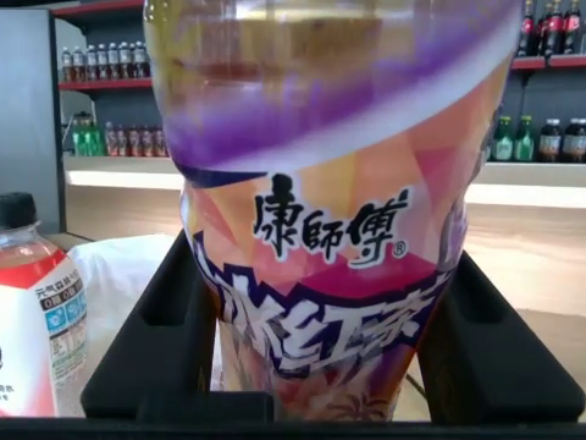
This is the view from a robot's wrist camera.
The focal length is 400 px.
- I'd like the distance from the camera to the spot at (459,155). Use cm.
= 6.4
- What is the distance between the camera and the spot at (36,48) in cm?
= 46.7
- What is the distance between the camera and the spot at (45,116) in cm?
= 49.6
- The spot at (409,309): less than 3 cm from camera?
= No.
